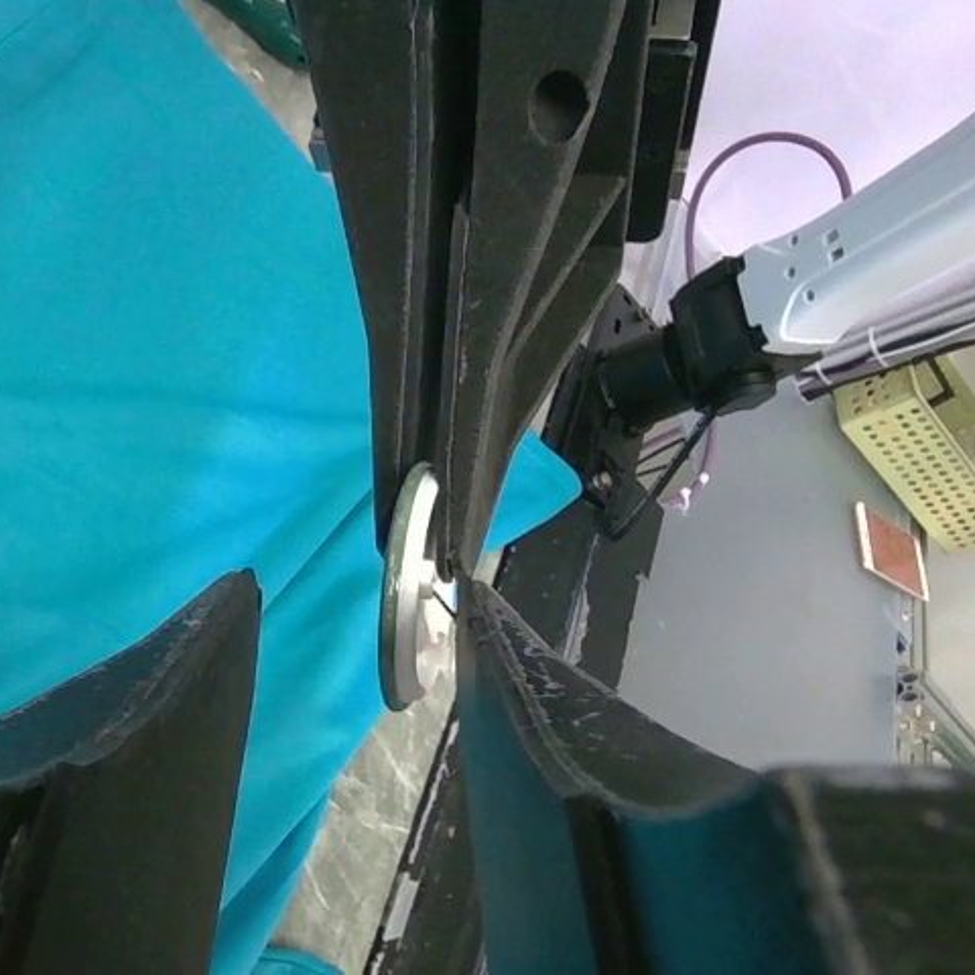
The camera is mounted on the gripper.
The gap between the jaw tips and the pale silvery brooch at pixel (x=411, y=610) is about 1.2cm.
